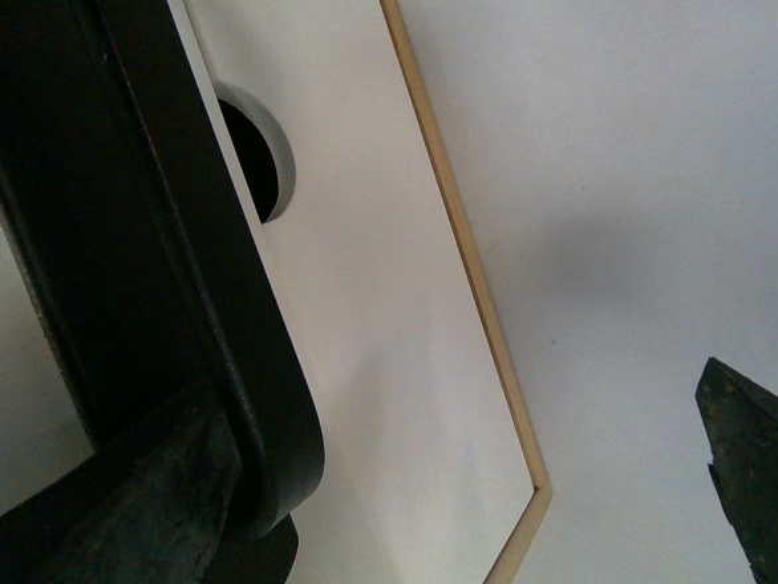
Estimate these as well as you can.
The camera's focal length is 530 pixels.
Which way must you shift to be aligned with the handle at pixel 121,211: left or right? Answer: It's left for the handle at pixel 121,211.
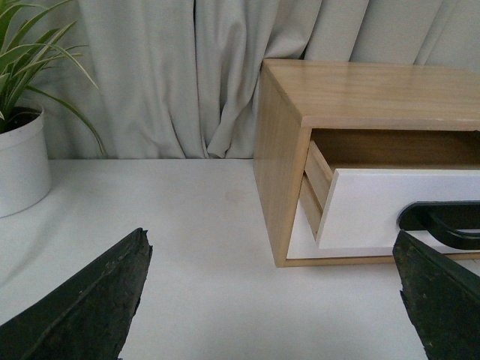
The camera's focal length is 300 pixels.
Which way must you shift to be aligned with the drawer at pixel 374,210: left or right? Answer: It's right for the drawer at pixel 374,210.
